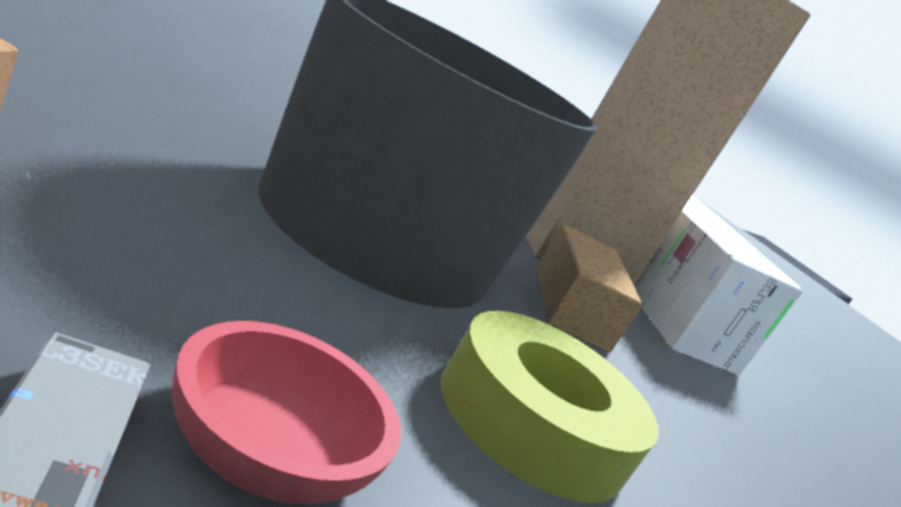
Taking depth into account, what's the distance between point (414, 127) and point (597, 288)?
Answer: 4.3 inches
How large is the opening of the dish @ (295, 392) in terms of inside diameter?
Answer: 1.7 inches
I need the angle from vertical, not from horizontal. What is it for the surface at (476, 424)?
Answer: 0°
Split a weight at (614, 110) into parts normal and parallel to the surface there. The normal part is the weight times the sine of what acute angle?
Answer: 1°
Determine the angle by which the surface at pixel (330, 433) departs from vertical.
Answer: 89°
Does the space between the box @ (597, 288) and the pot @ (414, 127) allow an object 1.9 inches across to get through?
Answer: no
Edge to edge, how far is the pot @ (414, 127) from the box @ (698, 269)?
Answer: 3.9 inches
